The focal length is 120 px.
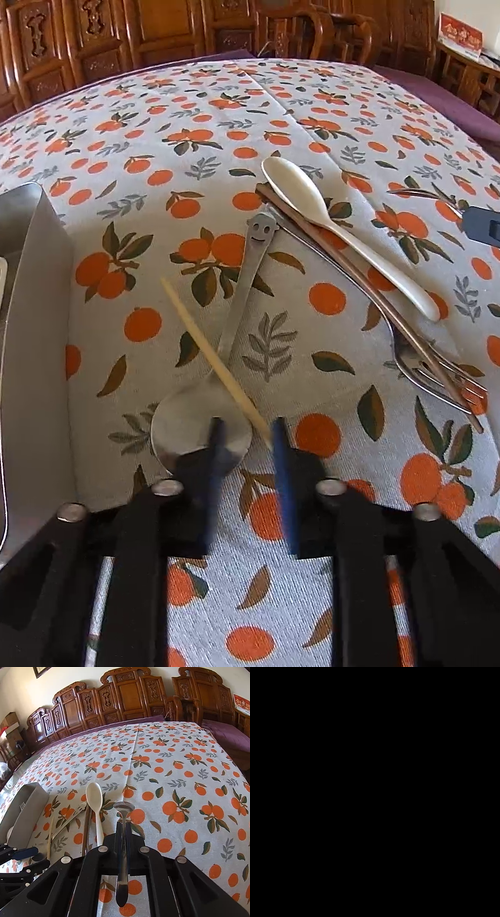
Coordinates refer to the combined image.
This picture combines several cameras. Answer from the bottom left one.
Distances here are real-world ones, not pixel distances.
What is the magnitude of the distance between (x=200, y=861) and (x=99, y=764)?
1.047 feet

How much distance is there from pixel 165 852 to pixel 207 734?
462mm

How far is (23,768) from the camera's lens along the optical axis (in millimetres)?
646

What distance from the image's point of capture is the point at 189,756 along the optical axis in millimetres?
263

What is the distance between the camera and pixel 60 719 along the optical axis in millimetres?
1144

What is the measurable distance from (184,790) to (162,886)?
0.186 meters

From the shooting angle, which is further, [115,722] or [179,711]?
[115,722]

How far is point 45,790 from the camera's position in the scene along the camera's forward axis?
0.312 m

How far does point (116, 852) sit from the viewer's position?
0.078 metres

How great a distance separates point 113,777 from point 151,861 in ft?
0.714

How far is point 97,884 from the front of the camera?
1.98 inches

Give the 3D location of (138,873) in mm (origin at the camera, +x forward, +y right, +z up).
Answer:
(64, 9, -54)

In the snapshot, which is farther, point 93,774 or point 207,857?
point 93,774

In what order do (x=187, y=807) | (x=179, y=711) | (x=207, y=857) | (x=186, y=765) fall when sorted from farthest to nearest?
1. (x=179, y=711)
2. (x=186, y=765)
3. (x=187, y=807)
4. (x=207, y=857)

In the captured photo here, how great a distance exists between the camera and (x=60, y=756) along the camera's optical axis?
18.68 inches

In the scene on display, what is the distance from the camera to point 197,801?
0.176m

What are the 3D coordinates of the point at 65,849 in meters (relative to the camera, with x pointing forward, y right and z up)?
(0.168, -0.103, -0.098)
